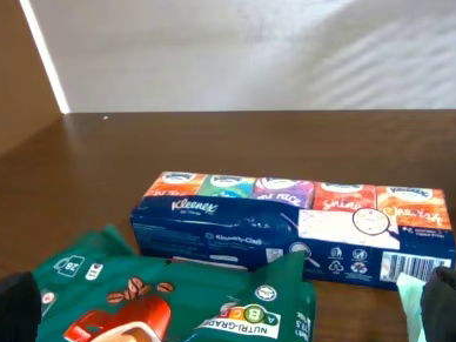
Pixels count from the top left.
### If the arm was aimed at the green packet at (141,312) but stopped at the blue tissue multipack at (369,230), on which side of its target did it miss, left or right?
Right.

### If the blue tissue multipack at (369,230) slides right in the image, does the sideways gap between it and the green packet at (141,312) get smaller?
No.

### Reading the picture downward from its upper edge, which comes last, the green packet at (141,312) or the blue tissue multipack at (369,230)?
The green packet.

